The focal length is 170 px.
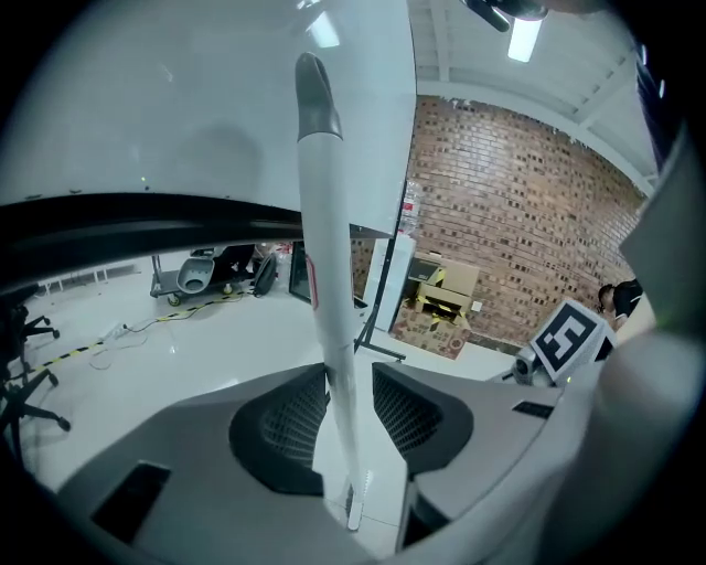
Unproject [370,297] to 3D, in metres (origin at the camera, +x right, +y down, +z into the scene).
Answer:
(0.204, 0.189, 1.366)

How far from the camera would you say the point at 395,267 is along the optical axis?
123.8cm

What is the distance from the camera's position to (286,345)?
3.330 feet

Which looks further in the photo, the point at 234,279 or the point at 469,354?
the point at 234,279

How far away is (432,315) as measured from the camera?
1.142 m

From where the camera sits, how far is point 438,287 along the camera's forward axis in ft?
3.788

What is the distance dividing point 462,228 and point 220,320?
2133 mm

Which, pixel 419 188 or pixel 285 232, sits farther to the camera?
pixel 419 188

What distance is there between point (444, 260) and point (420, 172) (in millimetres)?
873

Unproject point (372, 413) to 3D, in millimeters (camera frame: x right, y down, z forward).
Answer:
(129, 669, 660)

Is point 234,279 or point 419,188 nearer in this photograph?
point 419,188

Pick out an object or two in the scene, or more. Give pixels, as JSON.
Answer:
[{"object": "broom handle", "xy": [328, 276]}]

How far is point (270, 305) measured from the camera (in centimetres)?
144.5

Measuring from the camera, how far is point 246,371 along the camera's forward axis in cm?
75.8

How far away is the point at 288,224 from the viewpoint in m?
0.098

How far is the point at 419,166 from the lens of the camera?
1.315 meters

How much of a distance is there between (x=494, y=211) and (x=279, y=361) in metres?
2.009

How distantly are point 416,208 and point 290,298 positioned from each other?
142.5 centimetres
